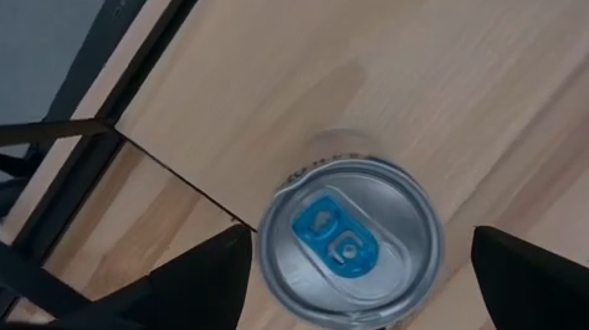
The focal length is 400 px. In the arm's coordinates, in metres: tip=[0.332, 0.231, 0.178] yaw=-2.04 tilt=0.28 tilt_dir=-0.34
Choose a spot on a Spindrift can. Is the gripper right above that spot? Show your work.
Spindrift can: at (349, 233)
Where the gripper would land: (365, 241)
Gap right in the picture ≈ -0.004 m
Gap up in the picture ≈ 0.002 m
Picture right, in the arm's axes = (cos(yaw), sin(yaw)) = (cos(-2.04), sin(-2.04)) = (-0.452, -0.892)
Picture up, in the arm's axes = (-sin(yaw), cos(yaw)) = (0.892, -0.452)
Move = gap right × picture right + gap up × picture up = -0.004 × (-0.452, -0.892) + 0.002 × (0.892, -0.452) = (0.004, 0.003) m
Target = tip + move = (0.332, 0.231) + (0.004, 0.003) = (0.336, 0.234) m
Length of the move = √(0.004² + 0.003²) = 0.005 m
Lined up (within 0.02 m)? 0.005 < 0.02, so yes
